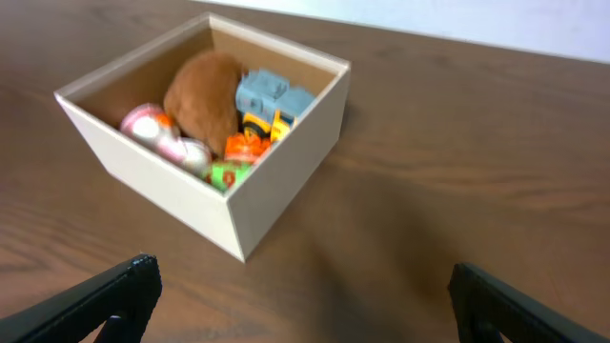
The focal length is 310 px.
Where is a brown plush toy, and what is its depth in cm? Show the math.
Position in the image: (200, 96)
Endpoints: (187, 134), (233, 58)
Apparent span = √((233 - 187)² + (134 - 58)²) = 89 px
Actual span ≈ 9.3 cm
Depth = focal length · actual span / apparent span = 310 · 9.3 / 89 = 32.4 cm
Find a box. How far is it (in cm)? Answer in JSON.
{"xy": [233, 215], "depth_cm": 21.7}
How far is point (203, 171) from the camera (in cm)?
29.2
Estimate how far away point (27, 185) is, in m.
0.320
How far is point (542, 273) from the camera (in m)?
0.280
